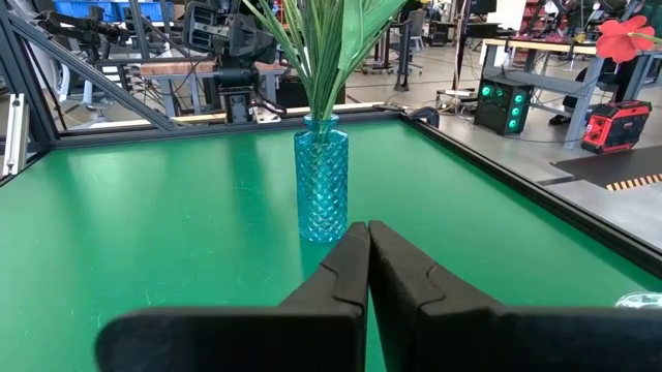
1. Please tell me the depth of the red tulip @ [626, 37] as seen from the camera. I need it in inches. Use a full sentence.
Measured from the camera, the red tulip @ [626, 37] is 12.0 inches away.
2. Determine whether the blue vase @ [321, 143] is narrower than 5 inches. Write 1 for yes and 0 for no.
1
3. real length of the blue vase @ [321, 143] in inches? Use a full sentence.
The longest visible dimension of the blue vase @ [321, 143] is 5.1 inches.
